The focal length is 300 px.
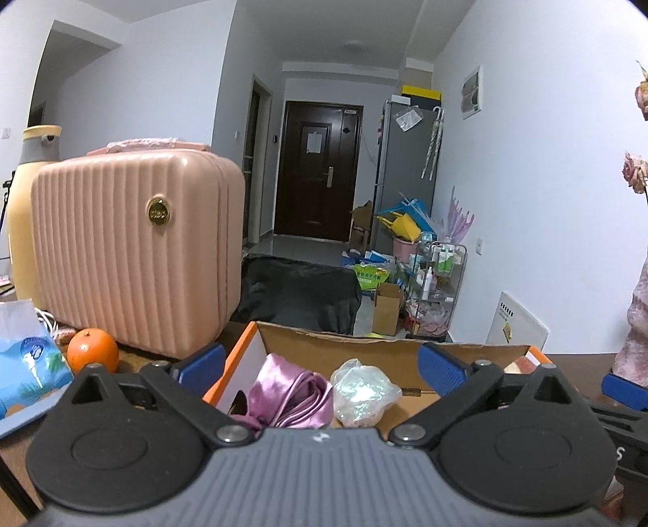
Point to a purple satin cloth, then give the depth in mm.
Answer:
(290, 391), 174 mm

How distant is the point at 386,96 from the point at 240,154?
2.45 metres

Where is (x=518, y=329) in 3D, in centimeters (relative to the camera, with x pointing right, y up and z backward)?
(80.1, -24.0, -104.1)

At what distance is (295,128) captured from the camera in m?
4.23

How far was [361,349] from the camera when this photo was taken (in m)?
0.30

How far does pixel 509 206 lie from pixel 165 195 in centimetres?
147.8

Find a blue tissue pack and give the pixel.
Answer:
[28,361]

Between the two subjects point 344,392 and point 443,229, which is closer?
point 344,392

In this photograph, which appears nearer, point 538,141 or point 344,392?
point 344,392

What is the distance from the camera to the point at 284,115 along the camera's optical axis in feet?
13.70

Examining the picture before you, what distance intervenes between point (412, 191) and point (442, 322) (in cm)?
134.8

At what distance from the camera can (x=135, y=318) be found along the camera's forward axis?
293 millimetres

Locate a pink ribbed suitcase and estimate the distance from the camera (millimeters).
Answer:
[134,247], 268 millimeters

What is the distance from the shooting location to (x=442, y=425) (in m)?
0.06

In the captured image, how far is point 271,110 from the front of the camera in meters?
3.61

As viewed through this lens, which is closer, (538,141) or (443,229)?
(538,141)

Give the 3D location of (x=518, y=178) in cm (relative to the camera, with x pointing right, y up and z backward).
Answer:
(91.8, 43.4, -115.9)

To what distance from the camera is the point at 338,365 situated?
0.31 m

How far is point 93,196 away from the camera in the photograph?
254 millimetres

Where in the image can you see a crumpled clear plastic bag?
(363, 389)

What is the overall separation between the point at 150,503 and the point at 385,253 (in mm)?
2863

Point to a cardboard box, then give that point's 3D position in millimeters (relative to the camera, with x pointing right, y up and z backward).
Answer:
(389, 351), at (69, -83, -301)
